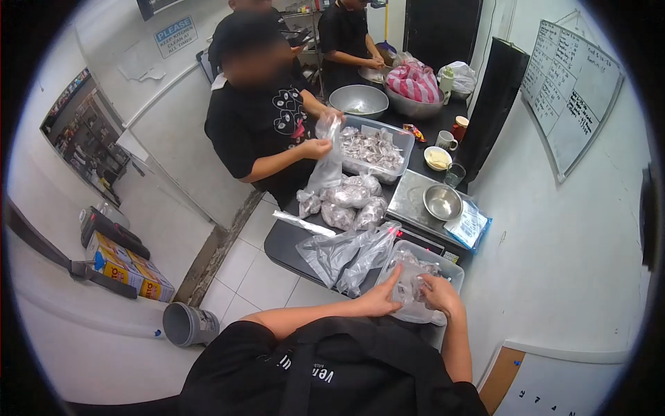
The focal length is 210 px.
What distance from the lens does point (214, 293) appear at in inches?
58.35

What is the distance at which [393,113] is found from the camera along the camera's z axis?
3.554 ft

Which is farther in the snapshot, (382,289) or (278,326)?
(382,289)

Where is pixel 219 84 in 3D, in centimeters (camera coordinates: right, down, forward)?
(-34.9, -41.4, 49.7)

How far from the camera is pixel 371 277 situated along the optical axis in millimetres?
707

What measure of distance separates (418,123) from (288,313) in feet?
3.972

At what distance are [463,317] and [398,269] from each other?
0.622ft

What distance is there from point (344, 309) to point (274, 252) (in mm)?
498

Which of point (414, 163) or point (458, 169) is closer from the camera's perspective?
point (458, 169)

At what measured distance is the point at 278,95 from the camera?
0.632 m

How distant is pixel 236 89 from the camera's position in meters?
0.506

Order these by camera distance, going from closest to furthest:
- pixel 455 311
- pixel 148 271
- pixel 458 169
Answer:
pixel 455 311 → pixel 458 169 → pixel 148 271

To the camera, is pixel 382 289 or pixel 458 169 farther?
pixel 458 169

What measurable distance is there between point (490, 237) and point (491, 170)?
0.315 metres

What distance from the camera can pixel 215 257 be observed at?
152.2cm

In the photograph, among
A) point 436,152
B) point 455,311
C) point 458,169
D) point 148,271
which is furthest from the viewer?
point 148,271

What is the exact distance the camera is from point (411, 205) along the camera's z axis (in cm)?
73.6

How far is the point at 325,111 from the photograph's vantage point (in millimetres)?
744

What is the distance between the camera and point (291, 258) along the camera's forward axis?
792 mm

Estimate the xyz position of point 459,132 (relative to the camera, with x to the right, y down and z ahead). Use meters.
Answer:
(0.708, -0.468, 0.958)

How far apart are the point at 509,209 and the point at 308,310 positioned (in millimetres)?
669

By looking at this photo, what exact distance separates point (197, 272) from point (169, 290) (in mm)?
315

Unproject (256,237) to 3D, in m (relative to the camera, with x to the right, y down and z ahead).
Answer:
(-0.637, 0.170, 1.726)
